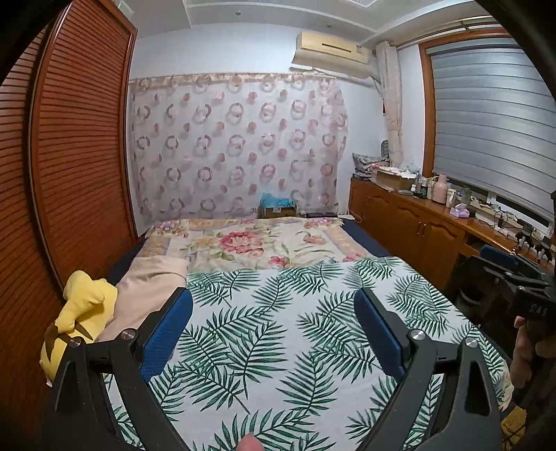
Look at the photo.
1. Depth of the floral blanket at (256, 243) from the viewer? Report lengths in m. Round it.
approximately 1.2 metres
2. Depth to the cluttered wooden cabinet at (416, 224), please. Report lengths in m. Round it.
approximately 1.3 metres
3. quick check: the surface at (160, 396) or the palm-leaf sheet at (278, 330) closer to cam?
the surface at (160, 396)
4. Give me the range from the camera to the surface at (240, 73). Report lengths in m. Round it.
approximately 1.6 metres
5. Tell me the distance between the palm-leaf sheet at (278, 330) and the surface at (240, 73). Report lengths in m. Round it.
approximately 2.1 metres
